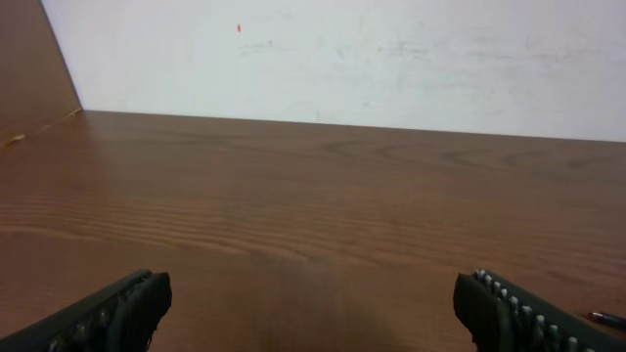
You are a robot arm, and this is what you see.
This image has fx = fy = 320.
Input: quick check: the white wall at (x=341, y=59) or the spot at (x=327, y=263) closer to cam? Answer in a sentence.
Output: Between the white wall at (x=341, y=59) and the spot at (x=327, y=263), the one more in the foreground is the spot at (x=327, y=263).
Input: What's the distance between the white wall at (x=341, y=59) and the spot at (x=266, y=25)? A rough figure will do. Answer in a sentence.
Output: The straight-line distance between the white wall at (x=341, y=59) and the spot at (x=266, y=25) is 6 inches.
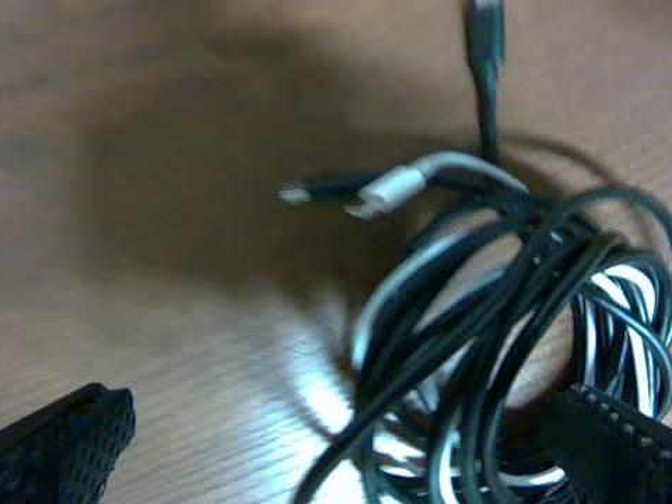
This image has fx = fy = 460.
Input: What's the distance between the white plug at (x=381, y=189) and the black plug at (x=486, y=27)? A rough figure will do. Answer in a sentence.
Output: The straight-line distance between the white plug at (x=381, y=189) and the black plug at (x=486, y=27) is 3 inches.
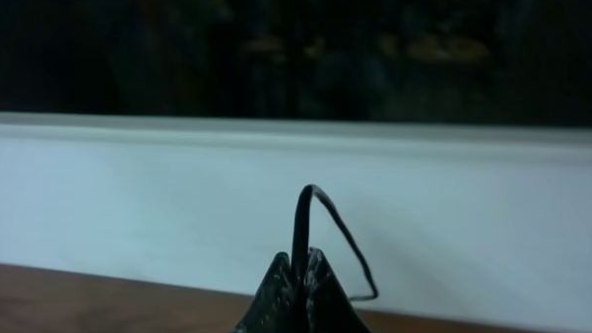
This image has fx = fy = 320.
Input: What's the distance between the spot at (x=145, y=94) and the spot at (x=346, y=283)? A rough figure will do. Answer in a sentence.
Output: The straight-line distance between the spot at (x=145, y=94) and the spot at (x=346, y=283) is 20 inches.
